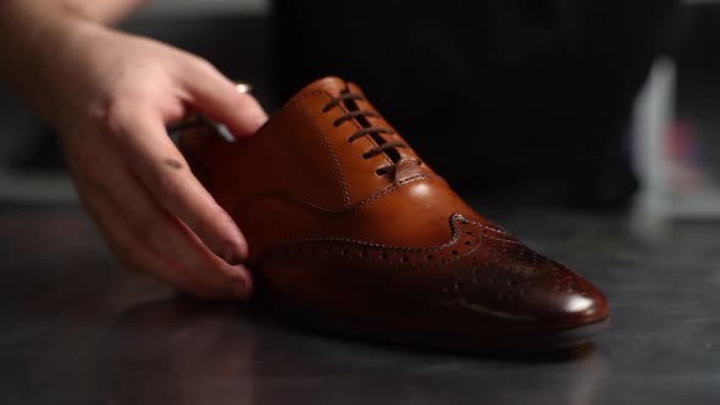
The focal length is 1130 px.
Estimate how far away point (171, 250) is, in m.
0.681
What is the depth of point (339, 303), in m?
0.633
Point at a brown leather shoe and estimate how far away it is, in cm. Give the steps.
Location: (381, 236)
Edge pixels: (187, 133), (579, 342)
Apparent size = √((579 - 187)² + (342 - 133)²) = 444 px
Physical size ≈ 25.0 cm
Depth = focal length × physical size / apparent size = 1130 × 25.0 / 444 = 63.6 cm
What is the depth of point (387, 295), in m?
0.616
